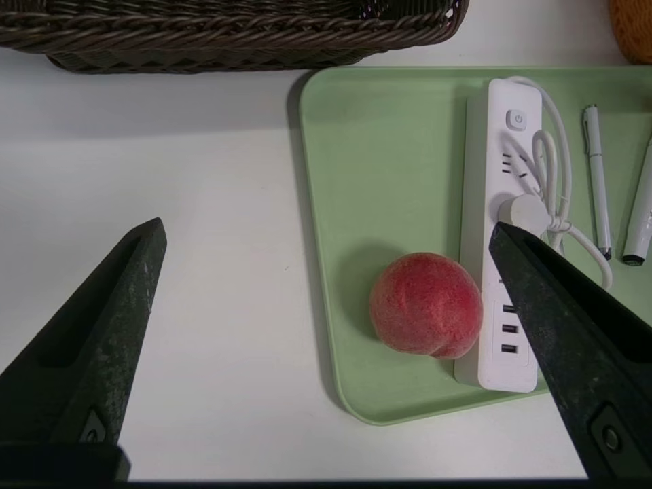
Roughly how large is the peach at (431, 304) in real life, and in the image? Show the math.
Actual size: about 7.0 cm
Edge pixels: (370, 294), (482, 313)
Size in the image = sqrt((482 - 370)^2 + (313 - 294)^2) = 114 px
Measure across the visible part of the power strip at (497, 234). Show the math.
Actual size: about 23.5 cm
Edge pixels: (495, 389), (501, 79)
Size in the image = sqrt((501 - 495)^2 + (389 - 79)^2) = 310 px
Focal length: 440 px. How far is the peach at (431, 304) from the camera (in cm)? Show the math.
Distance from the camera = focal length * actual size / size in the image = 440 * 7.0 / 114 = 27.0 cm
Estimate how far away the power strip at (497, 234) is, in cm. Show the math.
Distance from the camera = focal length * actual size / size in the image = 440 * 23.5 / 310 = 33.4 cm
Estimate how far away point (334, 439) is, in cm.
30.7
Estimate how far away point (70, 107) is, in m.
0.31
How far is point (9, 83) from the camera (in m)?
0.30
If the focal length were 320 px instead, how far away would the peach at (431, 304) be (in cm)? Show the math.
Distance from the camera = focal length * actual size / size in the image = 320 * 7.0 / 114 = 19.6 cm
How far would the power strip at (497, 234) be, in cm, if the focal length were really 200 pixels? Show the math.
Distance from the camera = focal length * actual size / size in the image = 200 * 23.5 / 310 = 15.2 cm
